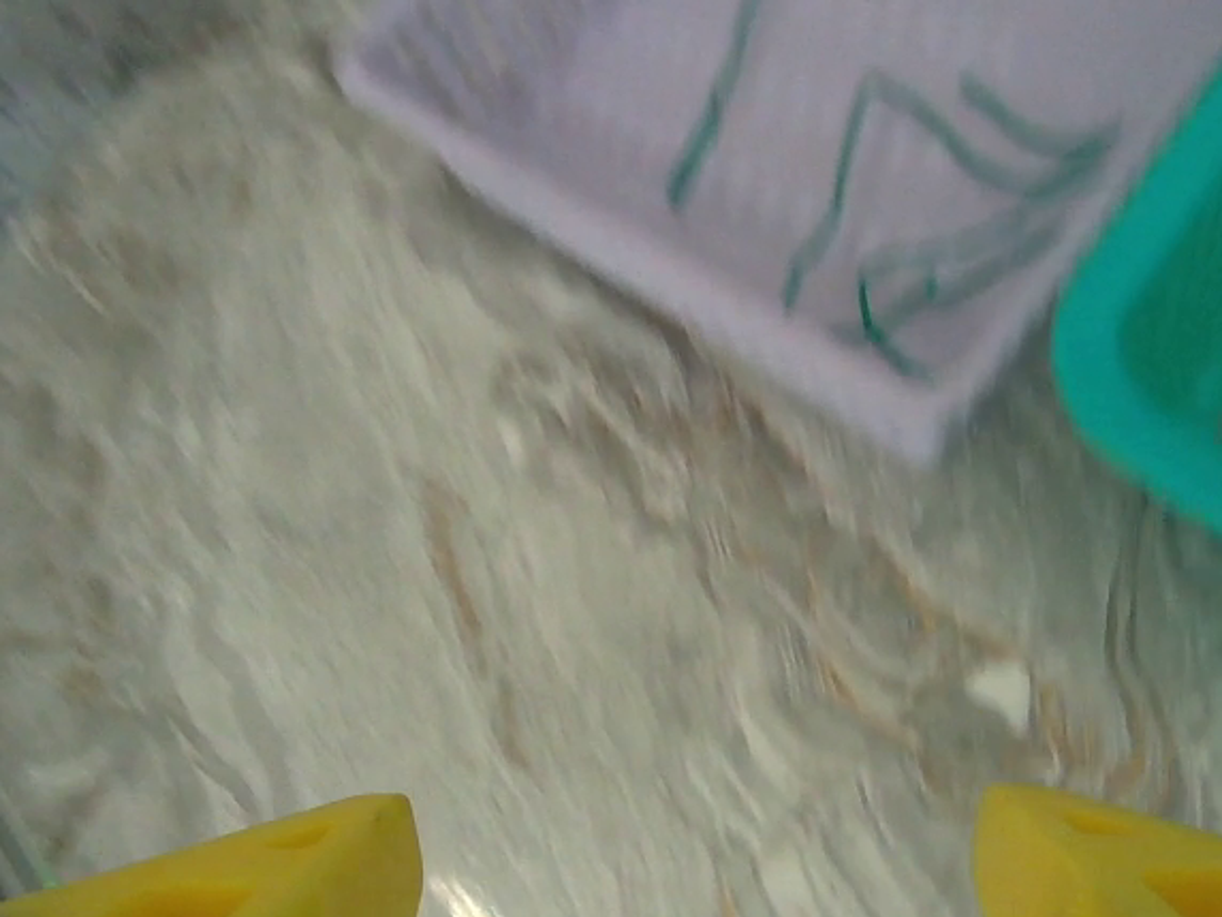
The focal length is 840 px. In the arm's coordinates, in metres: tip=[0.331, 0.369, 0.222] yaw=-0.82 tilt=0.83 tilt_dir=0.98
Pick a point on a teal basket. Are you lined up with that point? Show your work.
Teal basket: pixel (1212, 319)
Spot straight below the gripper: (842, 827)
Error right in the picture ≈ 0.131 m
Error up in the picture ≈ 0.149 m
Picture right, in the arm's axes = (cos(yaw), sin(yaw)) = (cos(-0.82), sin(-0.82)) = (0.682, -0.731)
Picture up, in the arm's axes = (-sin(yaw), cos(yaw)) = (0.731, 0.682)
Move = error right × picture right + error up × picture up = 0.131 × (0.682, -0.731) + 0.149 × (0.731, 0.682) = (0.198, 0.006) m
Goal = tip + move = (0.331, 0.369) + (0.198, 0.006) = (0.529, 0.375) m
Distance to move = √(0.198² + 0.006²) = 0.198 m
Lined up (within 0.02 m)? 0.198 ≥ 0.02, so no
